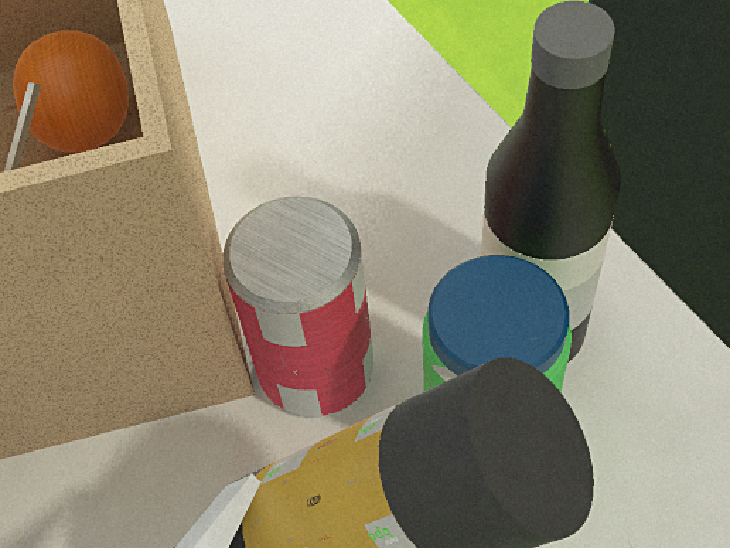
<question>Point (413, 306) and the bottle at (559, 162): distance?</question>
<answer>7.3 in</answer>
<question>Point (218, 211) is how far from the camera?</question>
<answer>26.7 in</answer>
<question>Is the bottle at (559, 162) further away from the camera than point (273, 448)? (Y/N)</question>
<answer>N</answer>
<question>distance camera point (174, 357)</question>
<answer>21.8 in</answer>
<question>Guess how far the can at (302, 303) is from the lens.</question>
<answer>19.6 in</answer>
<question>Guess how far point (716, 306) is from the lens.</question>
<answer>51.2 in</answer>
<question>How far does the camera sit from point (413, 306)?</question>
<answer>24.9 in</answer>
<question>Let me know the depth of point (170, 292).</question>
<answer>19.8 in</answer>
